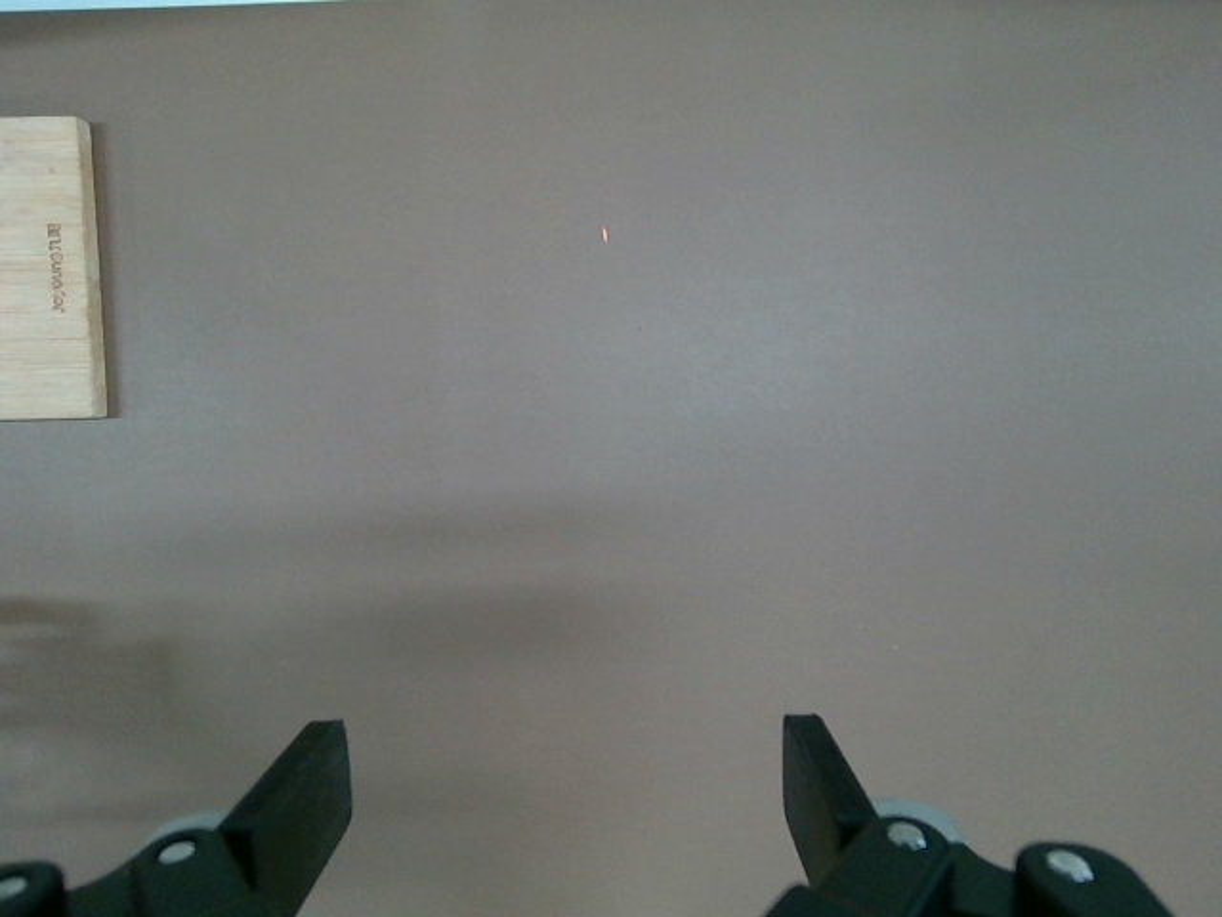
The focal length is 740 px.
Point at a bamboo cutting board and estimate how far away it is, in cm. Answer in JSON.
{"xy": [52, 367], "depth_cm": 59.5}
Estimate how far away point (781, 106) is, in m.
0.59
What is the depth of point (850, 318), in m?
0.60
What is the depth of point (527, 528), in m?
0.61
